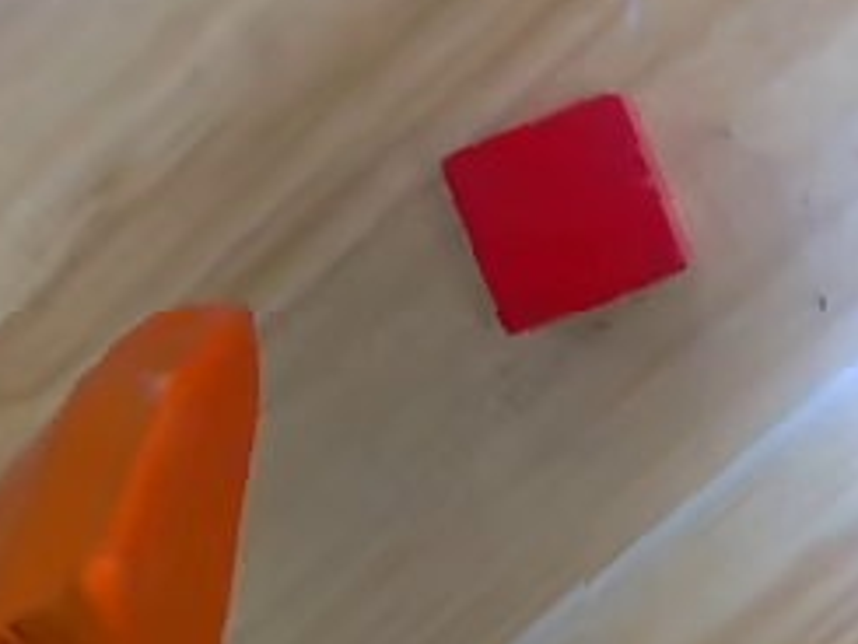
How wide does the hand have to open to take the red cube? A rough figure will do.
4 cm
